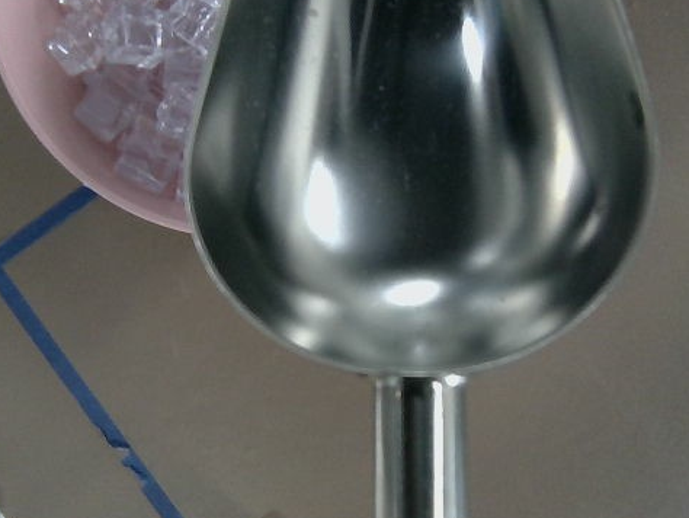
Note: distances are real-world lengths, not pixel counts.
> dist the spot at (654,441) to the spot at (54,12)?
~364 mm
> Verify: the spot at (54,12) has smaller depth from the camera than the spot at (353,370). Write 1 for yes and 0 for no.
0
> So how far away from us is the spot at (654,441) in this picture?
~357 mm
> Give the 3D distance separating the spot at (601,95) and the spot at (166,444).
~305 mm
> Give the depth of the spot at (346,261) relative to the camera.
~138 mm
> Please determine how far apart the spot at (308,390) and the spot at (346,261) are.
~239 mm
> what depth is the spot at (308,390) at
~365 mm
